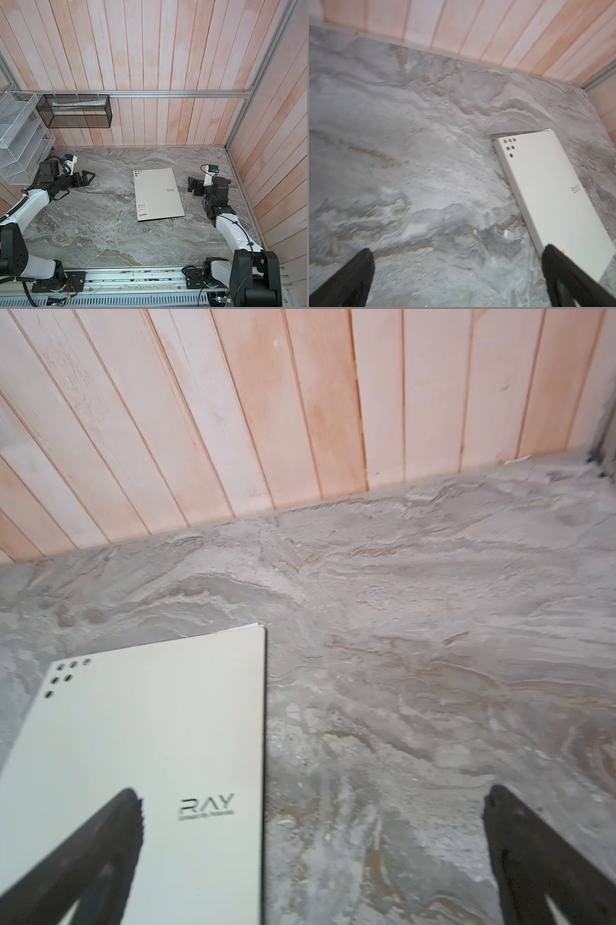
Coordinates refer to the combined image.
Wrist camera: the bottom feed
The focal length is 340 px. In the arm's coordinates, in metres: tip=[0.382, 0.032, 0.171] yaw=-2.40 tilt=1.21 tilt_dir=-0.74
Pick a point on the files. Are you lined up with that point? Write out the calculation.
Files: pixel (253, 633)
Spot straight below the gripper: (371, 879)
Error right in the picture ≈ -0.094 m
Error up in the picture ≈ 0.195 m
Picture right, in the arm's axes = (cos(yaw), sin(yaw)) = (cos(-2.40), sin(-2.40)) = (-0.737, -0.675)
Picture up, in the arm's axes = (-sin(yaw), cos(yaw)) = (0.675, -0.737)
Move = error right * picture right + error up * picture up = -0.094 * (-0.737, -0.675) + 0.195 * (0.675, -0.737) = (0.201, -0.080) m
New position = tip + move = (0.382, 0.032) + (0.201, -0.080) = (0.583, -0.048) m
Length of the move = sqrt(0.201^2 + (-0.080)^2) = 0.216 m
Lined up (within 0.02 m)? 0.216 >= 0.02, so no
